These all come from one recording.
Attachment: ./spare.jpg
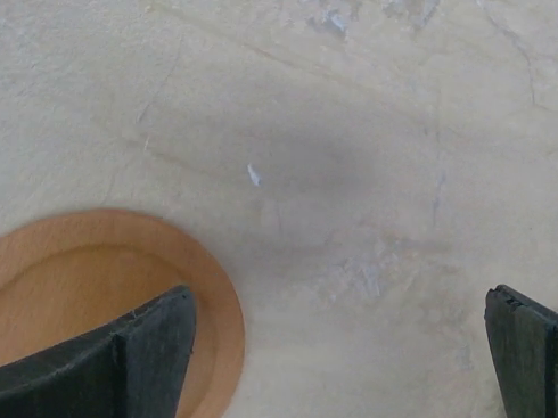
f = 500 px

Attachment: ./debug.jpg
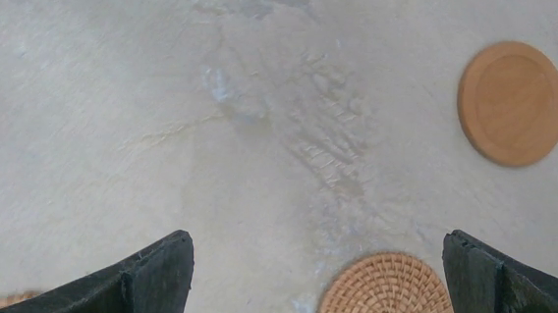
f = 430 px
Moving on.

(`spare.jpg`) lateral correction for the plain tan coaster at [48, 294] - 8.5 centimetres left
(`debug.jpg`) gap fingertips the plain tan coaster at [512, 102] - 22.6 centimetres
